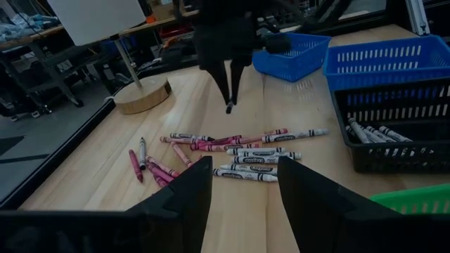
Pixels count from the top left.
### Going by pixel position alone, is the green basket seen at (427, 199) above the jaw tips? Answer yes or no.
No

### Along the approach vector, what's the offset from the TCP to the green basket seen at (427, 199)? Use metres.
0.037 metres

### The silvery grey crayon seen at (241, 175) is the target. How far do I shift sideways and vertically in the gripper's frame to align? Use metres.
0.008 metres right / 0.096 metres down

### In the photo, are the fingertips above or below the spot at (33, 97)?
Below

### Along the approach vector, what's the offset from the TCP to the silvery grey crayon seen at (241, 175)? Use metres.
0.150 metres

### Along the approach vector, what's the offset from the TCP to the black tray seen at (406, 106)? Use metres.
0.177 metres

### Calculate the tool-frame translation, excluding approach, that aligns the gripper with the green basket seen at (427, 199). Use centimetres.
13.2 centimetres right / 4.7 centimetres down

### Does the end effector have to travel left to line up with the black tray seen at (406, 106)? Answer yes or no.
No

